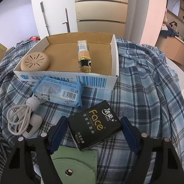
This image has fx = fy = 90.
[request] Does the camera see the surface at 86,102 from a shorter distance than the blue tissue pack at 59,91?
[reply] no
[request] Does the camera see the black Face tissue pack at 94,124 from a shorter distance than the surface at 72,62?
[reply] yes
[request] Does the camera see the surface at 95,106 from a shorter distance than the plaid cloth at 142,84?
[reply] yes
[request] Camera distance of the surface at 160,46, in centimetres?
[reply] The surface at 160,46 sits about 82.2 centimetres away.
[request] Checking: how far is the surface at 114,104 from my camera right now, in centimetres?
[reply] Roughly 13.9 centimetres from the viewpoint.
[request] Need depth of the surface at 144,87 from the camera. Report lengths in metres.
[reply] Looks like 0.158 metres.
